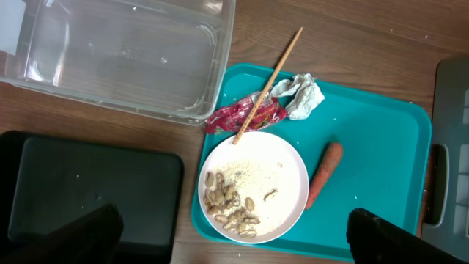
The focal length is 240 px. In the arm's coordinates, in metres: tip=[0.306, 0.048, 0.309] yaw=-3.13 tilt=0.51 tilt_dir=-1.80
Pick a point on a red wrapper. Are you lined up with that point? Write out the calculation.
Red wrapper: pixel (227, 119)
Going straight down, the gripper lands at: (210, 159)
Gap right in the picture ≈ 0.027 m
Gap up in the picture ≈ 0.064 m
Picture right, in the arm's axes = (cos(yaw), sin(yaw)) = (cos(-3.13), sin(-3.13)) = (-1.000, -0.012)
Picture up, in the arm's axes = (-sin(yaw), cos(yaw)) = (0.012, -1.000)
Move = gap right · picture right + gap up · picture up = 0.027 · (-1.000, -0.012) + 0.064 · (0.012, -1.000) = (-0.026, -0.064) m
New position = tip + move = (0.306, 0.048) + (-0.026, -0.064) = (0.280, -0.016) m
Length of the move = √((-0.026)² + (-0.064)²) = 0.069 m
Lined up (within 0.02 m)? 0.069 ≥ 0.02, so no
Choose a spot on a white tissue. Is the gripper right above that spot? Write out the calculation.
White tissue: pixel (303, 86)
Going straight down, the gripper lands at: (210, 159)
Gap right in the picture ≈ 0.143 m
Gap up in the picture ≈ 0.115 m
Picture right, in the arm's axes = (cos(yaw), sin(yaw)) = (cos(-3.13), sin(-3.13)) = (-1.000, -0.012)
Picture up, in the arm's axes = (-sin(yaw), cos(yaw)) = (0.012, -1.000)
Move = gap right · picture right + gap up · picture up = 0.143 · (-1.000, -0.012) + 0.115 · (0.012, -1.000) = (-0.142, -0.117) m
New position = tip + move = (0.306, 0.048) + (-0.142, -0.117) = (0.164, -0.069) m
Length of the move = √((-0.142)² + (-0.117)²) = 0.184 m
Lined up (within 0.02 m)? 0.184 ≥ 0.02, so no
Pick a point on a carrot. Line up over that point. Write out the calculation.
Carrot: pixel (334, 152)
Going straight down, the gripper lands at: (210, 159)
Gap right in the picture ≈ 0.211 m
Gap up in the picture ≈ 0.011 m
Picture right, in the arm's axes = (cos(yaw), sin(yaw)) = (cos(-3.13), sin(-3.13)) = (-1.000, -0.012)
Picture up, in the arm's axes = (-sin(yaw), cos(yaw)) = (0.012, -1.000)
Move = gap right · picture right + gap up · picture up = 0.211 · (-1.000, -0.012) + 0.011 · (0.012, -1.000) = (-0.211, -0.014) m
New position = tip + move = (0.306, 0.048) + (-0.211, -0.014) = (0.095, 0.034) m
Length of the move = √((-0.211)² + (-0.014)²) = 0.211 m
Lined up before moving (within 0.02 m)? 0.211 ≥ 0.02, so no
